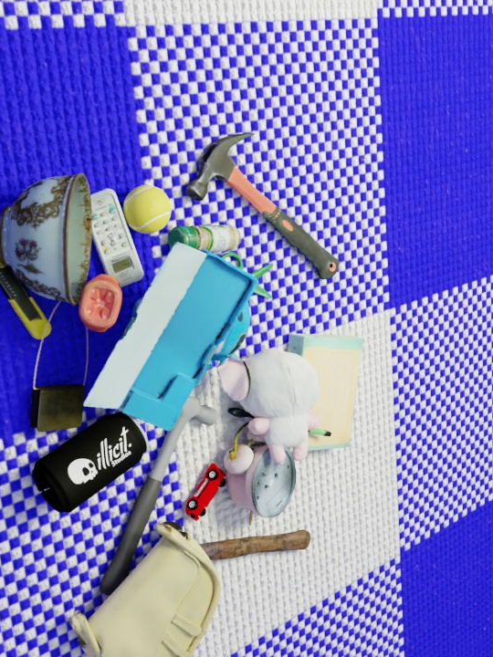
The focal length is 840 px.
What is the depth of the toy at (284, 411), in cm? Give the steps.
Edges: (283, 350), (283, 451)
Physical size: about 15.7 cm
Apparent size = 451 - 350 = 101 px
Depth = focal length * physical size / apparent size = 840 * 15.7 / 101 = 130.6 cm
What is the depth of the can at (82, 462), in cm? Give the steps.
Edges: (41, 494), (139, 427)
Physical size: about 16.0 cm
Apparent size = sqrt((139 - 41)^2 + (494 - 427)^2) = 119 px
Depth = focal length * physical size / apparent size = 840 * 16.0 / 119 = 112.9 cm
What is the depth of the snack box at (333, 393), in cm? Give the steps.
Edges: (324, 335), (320, 450)
Physical size: about 19.2 cm
Apparent size = sqrt((324 - 320)^2 + (450 - 335)^2) = 115 px
Depth = focal length * physical size / apparent size = 840 * 19.2 / 115 = 140.2 cm
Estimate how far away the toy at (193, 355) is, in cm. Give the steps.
Edges: (218, 292), (141, 415)
Physical size: about 20.7 cm
Apparent size = sqrt((218 - 141)^2 + (415 - 292)^2) = 145 px
Depth = focal length * physical size / apparent size = 840 * 20.7 / 145 = 119.9 cm
